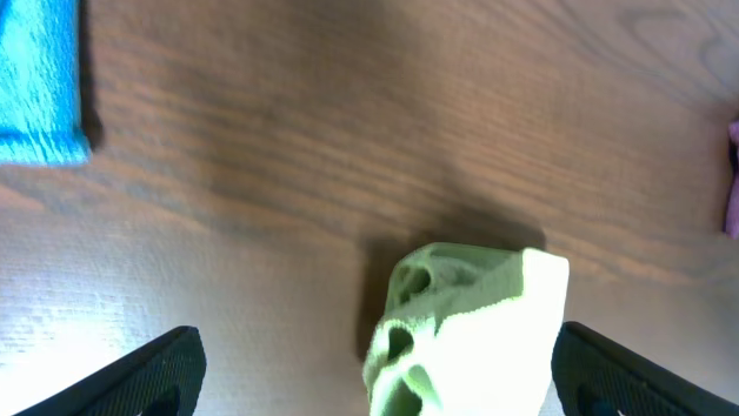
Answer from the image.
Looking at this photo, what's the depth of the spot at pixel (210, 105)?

8.2 inches.

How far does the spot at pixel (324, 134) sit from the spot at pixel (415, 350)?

5.3 inches.

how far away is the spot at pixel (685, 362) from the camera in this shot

16.2 inches.

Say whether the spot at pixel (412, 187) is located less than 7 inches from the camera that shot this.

No.

